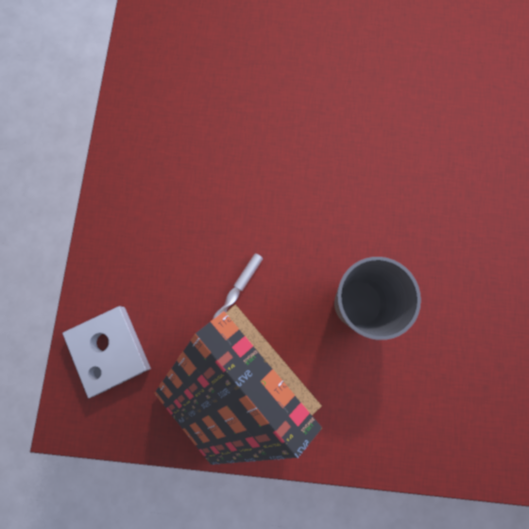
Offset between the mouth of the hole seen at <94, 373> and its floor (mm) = 14
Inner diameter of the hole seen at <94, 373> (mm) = 14
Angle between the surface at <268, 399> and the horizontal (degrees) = 26
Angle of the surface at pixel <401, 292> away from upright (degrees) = 9
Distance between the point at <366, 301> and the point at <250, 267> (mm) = 133
